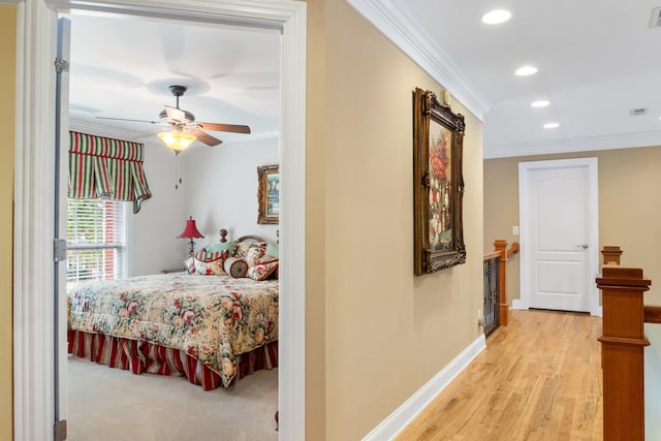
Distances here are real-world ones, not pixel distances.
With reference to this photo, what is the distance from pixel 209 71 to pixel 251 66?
37 centimetres

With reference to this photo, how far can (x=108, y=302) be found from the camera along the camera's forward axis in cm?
374

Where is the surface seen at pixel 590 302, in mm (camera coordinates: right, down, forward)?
(3462, 1088, 5793)

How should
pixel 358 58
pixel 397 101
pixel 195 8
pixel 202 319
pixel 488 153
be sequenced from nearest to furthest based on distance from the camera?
1. pixel 195 8
2. pixel 358 58
3. pixel 397 101
4. pixel 202 319
5. pixel 488 153

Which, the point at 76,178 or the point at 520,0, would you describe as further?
the point at 76,178

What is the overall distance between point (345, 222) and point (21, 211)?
1.27 m

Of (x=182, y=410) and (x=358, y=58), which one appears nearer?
(x=358, y=58)

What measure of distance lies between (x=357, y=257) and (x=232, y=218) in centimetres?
406

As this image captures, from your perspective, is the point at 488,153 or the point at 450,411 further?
the point at 488,153

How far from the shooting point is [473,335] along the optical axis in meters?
3.90

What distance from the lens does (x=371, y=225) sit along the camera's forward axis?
222 cm

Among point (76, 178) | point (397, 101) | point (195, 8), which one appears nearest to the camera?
point (195, 8)

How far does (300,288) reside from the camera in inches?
71.1

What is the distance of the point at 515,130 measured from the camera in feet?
17.4

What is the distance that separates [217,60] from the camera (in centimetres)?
322

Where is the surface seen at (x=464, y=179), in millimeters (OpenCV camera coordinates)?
(1127, -348, 3662)

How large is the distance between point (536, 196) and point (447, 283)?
3.66m

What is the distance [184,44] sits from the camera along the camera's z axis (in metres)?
2.94

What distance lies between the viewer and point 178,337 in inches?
129

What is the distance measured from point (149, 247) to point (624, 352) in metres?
5.48

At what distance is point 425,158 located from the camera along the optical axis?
108 inches

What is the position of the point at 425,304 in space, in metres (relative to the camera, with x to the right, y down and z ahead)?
(0.62, 0.55, 2.85)

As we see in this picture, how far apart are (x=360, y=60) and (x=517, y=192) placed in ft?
15.7
